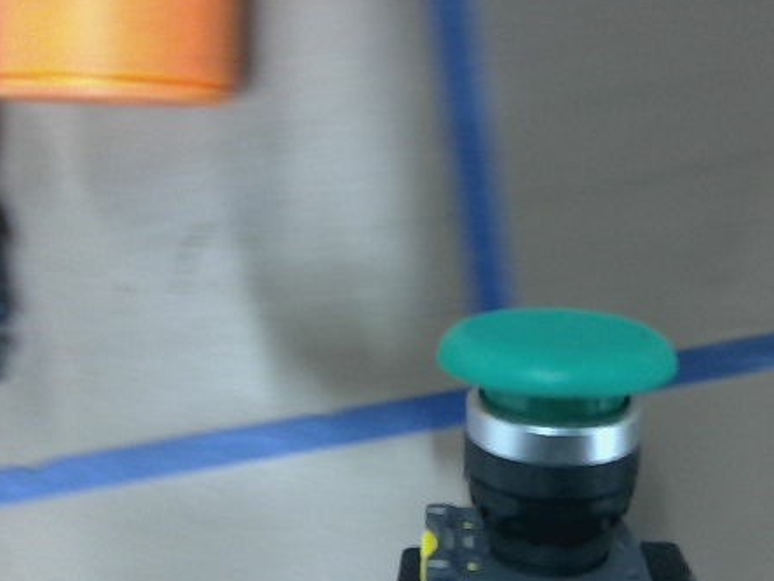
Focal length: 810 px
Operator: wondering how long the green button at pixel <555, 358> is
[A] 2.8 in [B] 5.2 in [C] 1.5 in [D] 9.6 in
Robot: [C]
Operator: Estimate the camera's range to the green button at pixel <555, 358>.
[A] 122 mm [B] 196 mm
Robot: [A]
